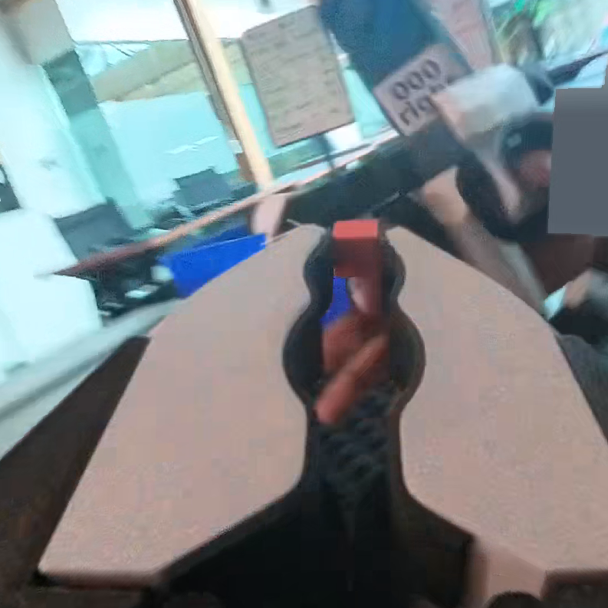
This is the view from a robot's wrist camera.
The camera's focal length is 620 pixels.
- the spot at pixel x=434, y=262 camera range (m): 0.110
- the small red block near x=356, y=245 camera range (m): 0.129
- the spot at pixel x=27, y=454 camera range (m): 0.080
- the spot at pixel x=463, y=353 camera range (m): 0.090
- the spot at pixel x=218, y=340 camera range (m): 0.096
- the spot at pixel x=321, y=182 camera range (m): 0.200
